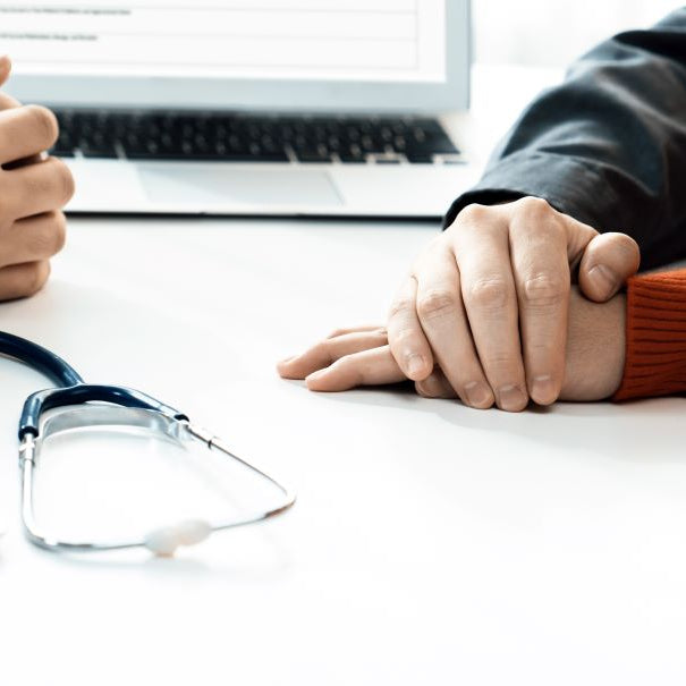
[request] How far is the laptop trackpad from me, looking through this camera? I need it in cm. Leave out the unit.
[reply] 95.2
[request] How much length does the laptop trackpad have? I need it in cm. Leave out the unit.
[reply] 10.5
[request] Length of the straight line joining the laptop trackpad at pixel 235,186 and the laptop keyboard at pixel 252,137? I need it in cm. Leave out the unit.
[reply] 8.3
